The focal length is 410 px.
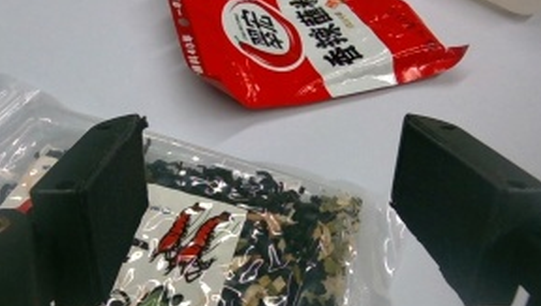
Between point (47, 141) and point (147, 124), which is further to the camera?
point (147, 124)

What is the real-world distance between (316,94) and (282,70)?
0.105 feet

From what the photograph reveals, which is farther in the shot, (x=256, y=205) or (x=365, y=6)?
(x=365, y=6)

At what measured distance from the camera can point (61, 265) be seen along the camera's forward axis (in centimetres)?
7.4

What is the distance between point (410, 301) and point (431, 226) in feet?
0.47

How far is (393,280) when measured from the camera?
0.23m

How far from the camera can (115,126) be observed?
0.10m

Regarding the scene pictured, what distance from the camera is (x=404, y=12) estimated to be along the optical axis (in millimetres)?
347

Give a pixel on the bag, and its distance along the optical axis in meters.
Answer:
(243, 303), 0.179 meters

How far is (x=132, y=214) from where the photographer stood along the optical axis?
0.09 meters

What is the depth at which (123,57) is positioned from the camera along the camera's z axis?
0.991 ft

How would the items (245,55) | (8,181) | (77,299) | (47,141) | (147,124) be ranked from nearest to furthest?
(77,299) < (8,181) < (47,141) < (147,124) < (245,55)

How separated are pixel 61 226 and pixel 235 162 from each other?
0.566 feet

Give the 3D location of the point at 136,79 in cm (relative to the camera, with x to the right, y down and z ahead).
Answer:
(-9.7, -5.3, 29.0)

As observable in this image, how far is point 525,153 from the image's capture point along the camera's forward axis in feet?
0.98

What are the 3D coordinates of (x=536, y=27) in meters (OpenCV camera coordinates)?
(0.250, -0.119, 0.400)

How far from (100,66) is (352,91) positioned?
0.609ft

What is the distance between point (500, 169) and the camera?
82 millimetres
